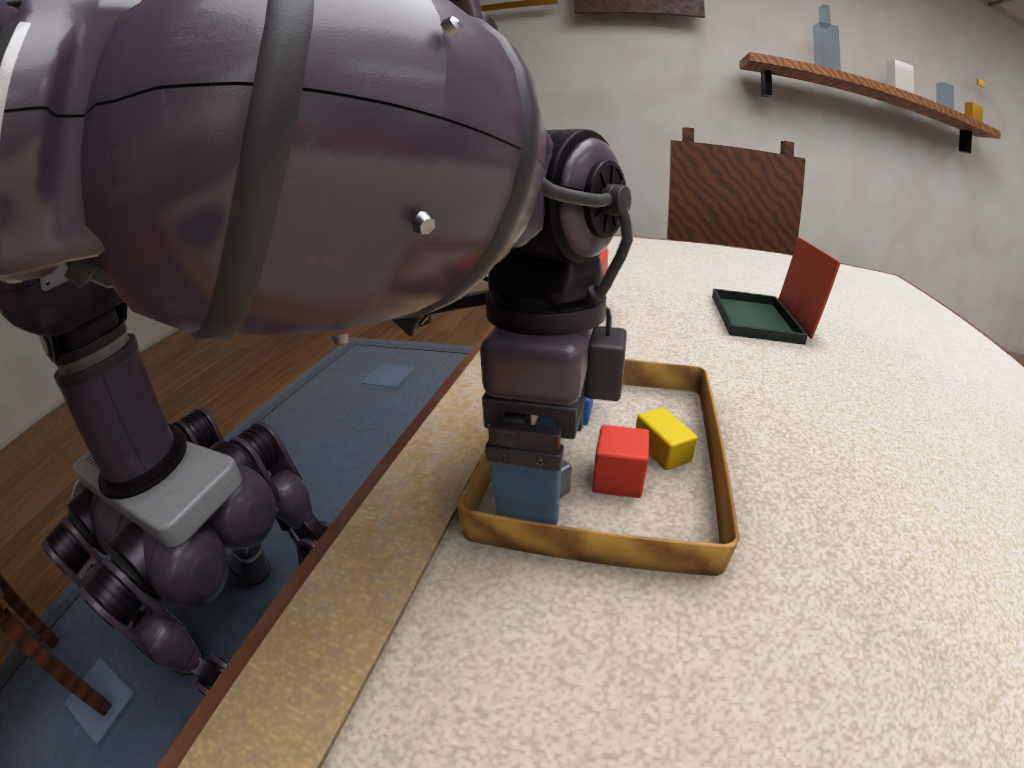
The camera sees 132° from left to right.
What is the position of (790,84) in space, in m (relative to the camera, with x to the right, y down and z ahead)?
(1.660, -1.785, 1.855)

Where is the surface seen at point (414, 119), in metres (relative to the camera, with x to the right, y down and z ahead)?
(-0.021, -0.057, 0.083)

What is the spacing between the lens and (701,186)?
1.30 m

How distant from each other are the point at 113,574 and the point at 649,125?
2962 millimetres

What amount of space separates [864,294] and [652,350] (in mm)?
694

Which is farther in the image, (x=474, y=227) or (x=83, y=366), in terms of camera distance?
(x=83, y=366)

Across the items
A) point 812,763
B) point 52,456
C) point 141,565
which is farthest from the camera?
point 52,456

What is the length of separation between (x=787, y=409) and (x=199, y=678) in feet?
3.05

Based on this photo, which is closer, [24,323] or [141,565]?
[24,323]

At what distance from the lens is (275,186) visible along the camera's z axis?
7.0 cm

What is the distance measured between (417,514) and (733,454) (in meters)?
0.26

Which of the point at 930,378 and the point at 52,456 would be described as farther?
the point at 52,456

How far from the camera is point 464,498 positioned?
0.28 meters

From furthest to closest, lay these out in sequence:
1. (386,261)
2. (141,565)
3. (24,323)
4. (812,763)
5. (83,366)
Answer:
(141,565), (83,366), (24,323), (812,763), (386,261)

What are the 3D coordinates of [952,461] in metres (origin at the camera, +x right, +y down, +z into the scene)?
(0.455, 0.080, 0.293)

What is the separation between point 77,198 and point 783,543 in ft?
1.24

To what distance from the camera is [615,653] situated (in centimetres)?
20.5

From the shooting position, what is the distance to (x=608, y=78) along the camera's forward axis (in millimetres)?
2179

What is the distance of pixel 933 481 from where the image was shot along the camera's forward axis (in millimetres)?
276

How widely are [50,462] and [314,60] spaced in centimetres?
286.9

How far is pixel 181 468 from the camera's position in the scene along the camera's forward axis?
585 mm

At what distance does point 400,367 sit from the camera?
2.14 meters

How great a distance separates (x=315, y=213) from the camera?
8.1cm
